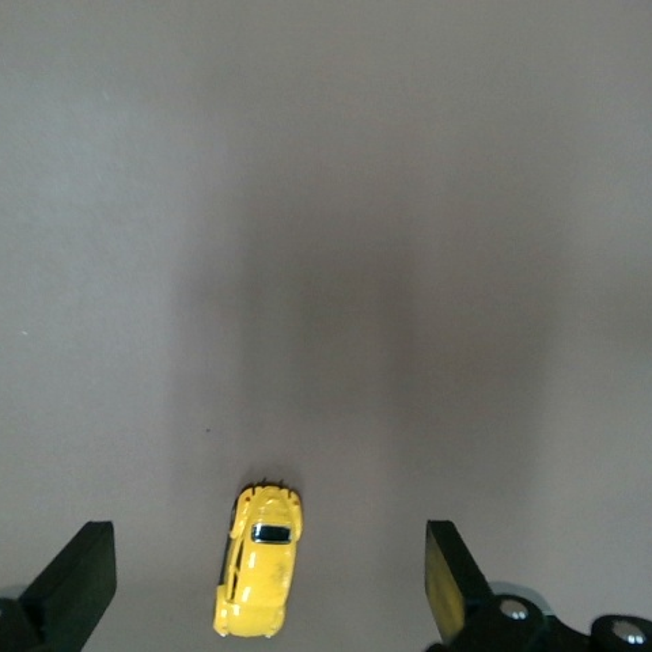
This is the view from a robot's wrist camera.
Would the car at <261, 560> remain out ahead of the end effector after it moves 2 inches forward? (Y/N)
Y.
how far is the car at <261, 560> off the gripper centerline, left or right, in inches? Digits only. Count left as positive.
0.6
